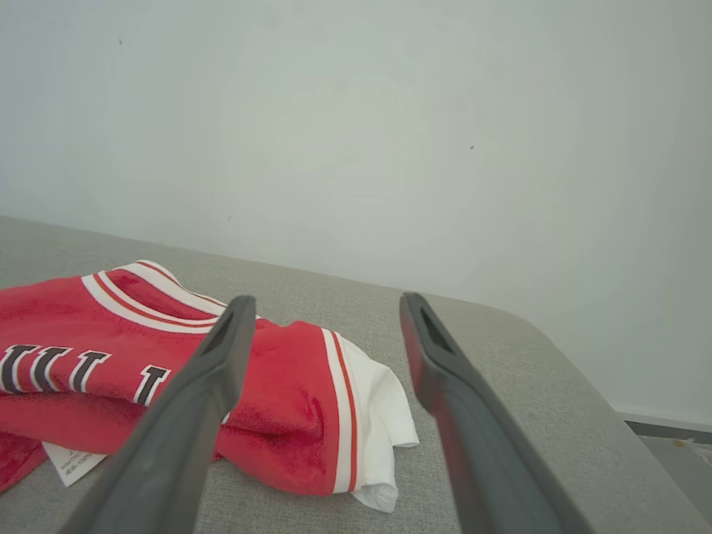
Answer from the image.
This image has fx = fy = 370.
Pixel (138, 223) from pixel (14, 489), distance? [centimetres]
That's roughly 56.5 cm.
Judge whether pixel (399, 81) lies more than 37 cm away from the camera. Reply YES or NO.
YES
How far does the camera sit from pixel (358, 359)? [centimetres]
It's roughly 25.3 cm from the lens.
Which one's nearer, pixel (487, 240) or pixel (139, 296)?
Pixel (139, 296) is closer.
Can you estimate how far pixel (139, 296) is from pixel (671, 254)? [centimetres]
Straight line: 88.9 cm.
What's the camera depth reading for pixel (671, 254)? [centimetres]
Maybe 70.7 cm.
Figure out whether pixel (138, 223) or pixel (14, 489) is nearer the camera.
Pixel (14, 489), I think.
